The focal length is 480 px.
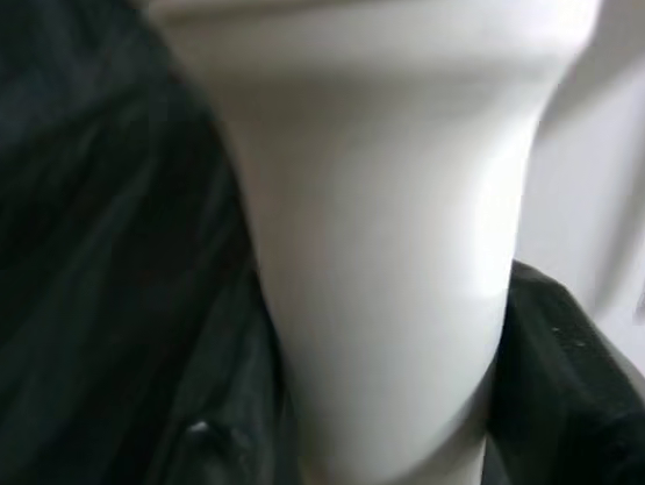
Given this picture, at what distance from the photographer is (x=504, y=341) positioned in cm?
6.7

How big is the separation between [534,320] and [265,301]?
1.47 inches

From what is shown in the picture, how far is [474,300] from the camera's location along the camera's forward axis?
0.060 meters

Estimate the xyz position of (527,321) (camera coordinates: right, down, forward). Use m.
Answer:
(0.028, 0.011, 0.064)

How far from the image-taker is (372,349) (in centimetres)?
6.0

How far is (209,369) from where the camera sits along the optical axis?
0.060 meters

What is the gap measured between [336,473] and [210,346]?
31mm

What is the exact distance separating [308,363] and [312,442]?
0.057ft

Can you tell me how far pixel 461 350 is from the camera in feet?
0.203

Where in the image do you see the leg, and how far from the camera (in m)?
(381, 263), 0.055 m

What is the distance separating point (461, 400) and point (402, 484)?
0.059ft

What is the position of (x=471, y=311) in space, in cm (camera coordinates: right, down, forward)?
(1.9, 0.9, 6.0)

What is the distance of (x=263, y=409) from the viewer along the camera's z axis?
61 millimetres

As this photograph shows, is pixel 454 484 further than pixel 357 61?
Yes

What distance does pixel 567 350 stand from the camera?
2.32 inches

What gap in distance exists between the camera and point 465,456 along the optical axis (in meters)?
0.073
